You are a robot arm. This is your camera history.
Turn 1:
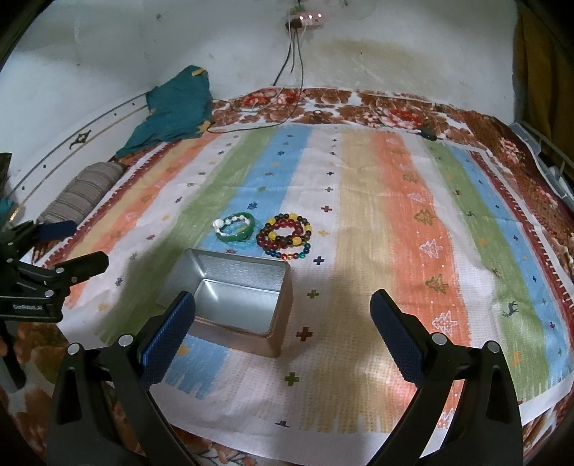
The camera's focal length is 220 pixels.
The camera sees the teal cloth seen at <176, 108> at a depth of 0.81 metres.
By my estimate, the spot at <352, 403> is 0.16 metres from the camera.
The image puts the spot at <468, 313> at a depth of 0.22 metres.
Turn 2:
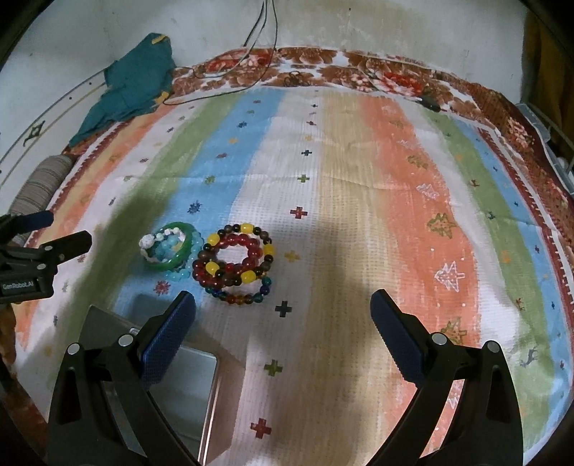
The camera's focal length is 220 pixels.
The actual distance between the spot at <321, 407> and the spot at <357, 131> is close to 0.42 metres.
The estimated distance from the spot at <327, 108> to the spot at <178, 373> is 0.53 metres.
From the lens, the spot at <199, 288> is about 0.22 metres away.
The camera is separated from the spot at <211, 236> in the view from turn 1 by 0.38 metres.
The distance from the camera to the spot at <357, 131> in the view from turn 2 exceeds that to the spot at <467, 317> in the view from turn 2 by 0.20 metres.
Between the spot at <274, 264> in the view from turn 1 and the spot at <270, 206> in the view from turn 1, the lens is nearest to the spot at <274, 264> in the view from turn 1.
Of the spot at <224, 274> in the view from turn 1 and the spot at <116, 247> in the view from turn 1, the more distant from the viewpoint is the spot at <116, 247> in the view from turn 1.
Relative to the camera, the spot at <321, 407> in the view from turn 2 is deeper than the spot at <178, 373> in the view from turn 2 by 0.03 metres.
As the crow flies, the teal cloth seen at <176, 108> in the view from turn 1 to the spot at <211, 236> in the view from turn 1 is 0.83 metres.
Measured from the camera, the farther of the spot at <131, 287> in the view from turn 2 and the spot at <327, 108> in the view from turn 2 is the spot at <327, 108> in the view from turn 2.
